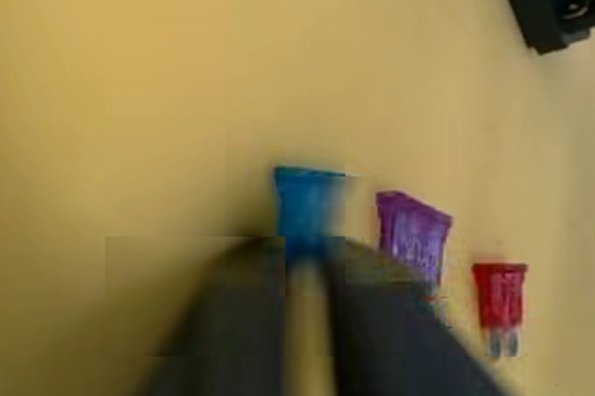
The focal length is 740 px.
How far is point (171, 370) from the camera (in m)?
0.072
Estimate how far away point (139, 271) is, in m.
0.081
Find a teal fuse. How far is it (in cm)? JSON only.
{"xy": [305, 209], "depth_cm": 9.6}
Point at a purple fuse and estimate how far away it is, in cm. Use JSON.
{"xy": [413, 235], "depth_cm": 12.0}
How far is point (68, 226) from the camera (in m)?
0.075
